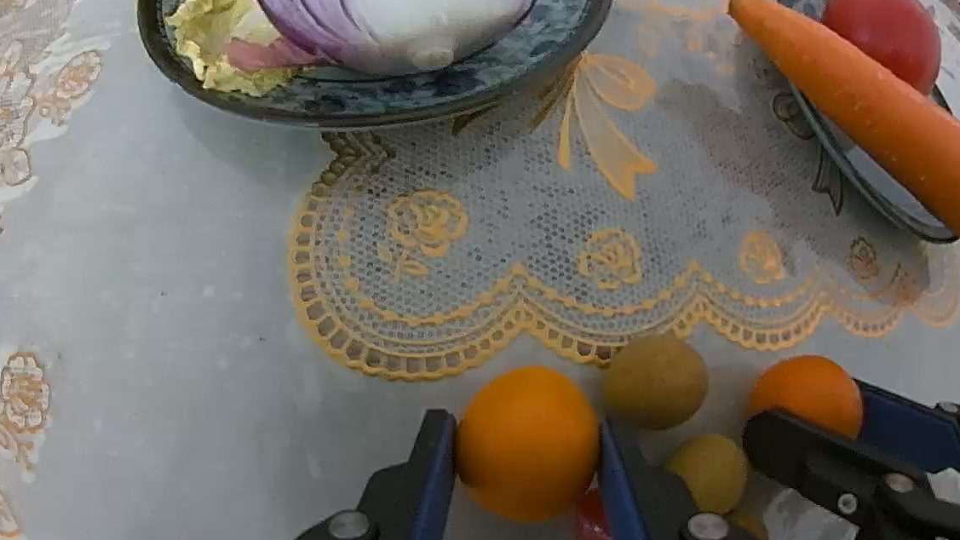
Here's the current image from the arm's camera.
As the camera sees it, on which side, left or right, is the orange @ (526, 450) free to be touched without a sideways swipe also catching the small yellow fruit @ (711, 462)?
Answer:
Left.
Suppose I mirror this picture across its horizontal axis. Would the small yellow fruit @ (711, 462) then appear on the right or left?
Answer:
Right.
